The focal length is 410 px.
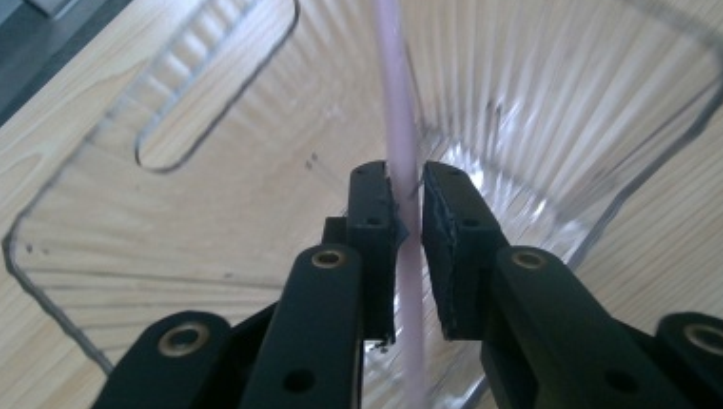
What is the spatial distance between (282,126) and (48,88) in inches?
6.58

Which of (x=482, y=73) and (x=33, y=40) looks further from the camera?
(x=33, y=40)

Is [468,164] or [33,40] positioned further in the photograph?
[33,40]

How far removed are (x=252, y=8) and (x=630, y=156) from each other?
21.0cm

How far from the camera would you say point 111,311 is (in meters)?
0.211

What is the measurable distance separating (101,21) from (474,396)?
1409mm

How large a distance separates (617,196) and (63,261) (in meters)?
0.272

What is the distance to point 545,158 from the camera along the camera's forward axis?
0.567ft

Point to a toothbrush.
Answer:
(394, 90)

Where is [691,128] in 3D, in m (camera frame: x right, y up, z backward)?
(0.134, 0.031, -0.160)

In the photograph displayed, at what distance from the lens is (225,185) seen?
0.695 ft

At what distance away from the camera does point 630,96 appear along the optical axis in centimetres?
17.0

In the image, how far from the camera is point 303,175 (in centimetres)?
20.1

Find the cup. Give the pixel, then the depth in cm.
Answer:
(564, 97), 17.7 cm

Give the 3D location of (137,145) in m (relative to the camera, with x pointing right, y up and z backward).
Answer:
(-0.124, 0.033, -0.234)

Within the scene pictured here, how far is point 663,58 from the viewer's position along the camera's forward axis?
0.559 ft

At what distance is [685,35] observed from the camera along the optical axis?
170mm

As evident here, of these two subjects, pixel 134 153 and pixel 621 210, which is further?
pixel 134 153

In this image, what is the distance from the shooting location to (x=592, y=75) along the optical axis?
6.95 inches
